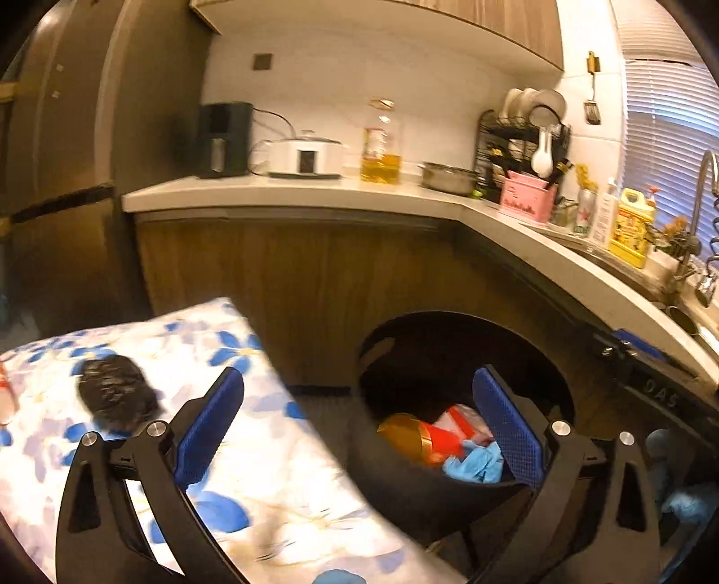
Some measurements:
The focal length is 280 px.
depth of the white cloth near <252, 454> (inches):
8
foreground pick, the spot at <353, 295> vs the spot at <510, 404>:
spot at <510, 404>
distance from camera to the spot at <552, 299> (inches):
16
